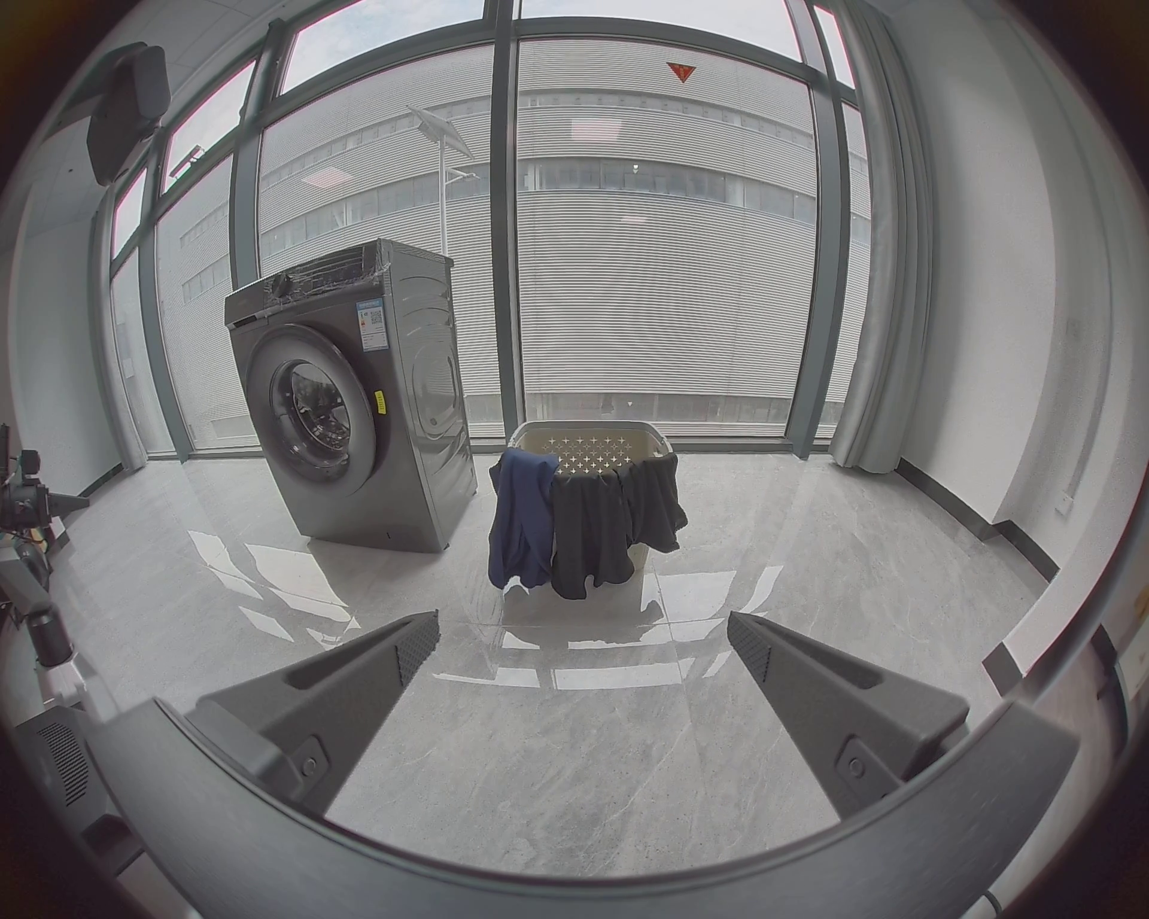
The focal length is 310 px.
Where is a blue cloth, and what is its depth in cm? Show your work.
Pixel: (520, 477)
Opposite edges: (495, 517), (553, 521)
Size in the image = sqrt((553 - 495)^2 + (521 - 517)^2) = 58 px
Real size: about 12.6 cm
Distance from the camera = focal length * real size / size in the image = 310 * 12.6 / 58 = 67.3 cm
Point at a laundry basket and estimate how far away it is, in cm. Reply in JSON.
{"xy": [592, 448], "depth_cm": 90.5}
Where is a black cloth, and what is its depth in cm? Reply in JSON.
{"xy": [652, 480], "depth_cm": 65.0}
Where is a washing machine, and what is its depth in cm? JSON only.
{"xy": [344, 349], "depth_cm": 58.5}
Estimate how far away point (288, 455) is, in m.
0.708
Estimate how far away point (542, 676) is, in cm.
56.0
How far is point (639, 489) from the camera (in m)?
0.650
